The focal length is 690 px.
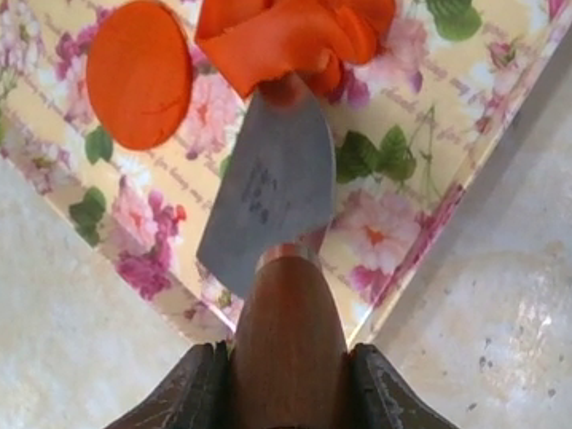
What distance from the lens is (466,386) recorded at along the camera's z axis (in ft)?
0.79

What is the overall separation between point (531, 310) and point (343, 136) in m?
0.09

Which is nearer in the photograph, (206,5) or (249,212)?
(249,212)

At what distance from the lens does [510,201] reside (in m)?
0.23

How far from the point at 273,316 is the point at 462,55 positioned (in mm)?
131

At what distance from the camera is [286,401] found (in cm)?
11.9

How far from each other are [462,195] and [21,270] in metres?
0.26

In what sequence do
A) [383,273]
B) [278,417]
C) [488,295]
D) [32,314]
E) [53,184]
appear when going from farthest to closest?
[32,314] → [53,184] → [383,273] → [488,295] → [278,417]

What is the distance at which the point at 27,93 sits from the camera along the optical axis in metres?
0.37

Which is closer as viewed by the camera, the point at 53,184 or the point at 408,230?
the point at 408,230

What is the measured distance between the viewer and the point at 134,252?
0.32 metres

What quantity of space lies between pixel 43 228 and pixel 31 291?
1.54 inches

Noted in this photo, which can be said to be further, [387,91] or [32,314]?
[32,314]

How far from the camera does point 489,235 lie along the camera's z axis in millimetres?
231

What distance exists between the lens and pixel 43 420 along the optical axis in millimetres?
394

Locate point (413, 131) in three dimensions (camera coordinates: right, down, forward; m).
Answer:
(0.045, -0.028, 0.241)

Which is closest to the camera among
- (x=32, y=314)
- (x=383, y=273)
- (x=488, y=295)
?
(x=488, y=295)

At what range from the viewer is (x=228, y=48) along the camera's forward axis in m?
0.25

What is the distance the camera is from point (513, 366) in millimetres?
229

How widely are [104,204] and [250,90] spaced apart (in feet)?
0.39

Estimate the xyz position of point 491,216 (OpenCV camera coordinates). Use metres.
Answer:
(0.069, 0.001, 0.230)

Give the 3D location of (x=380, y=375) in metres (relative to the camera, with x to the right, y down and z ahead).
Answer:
(0.016, 0.028, 0.118)

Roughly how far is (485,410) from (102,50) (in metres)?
0.23
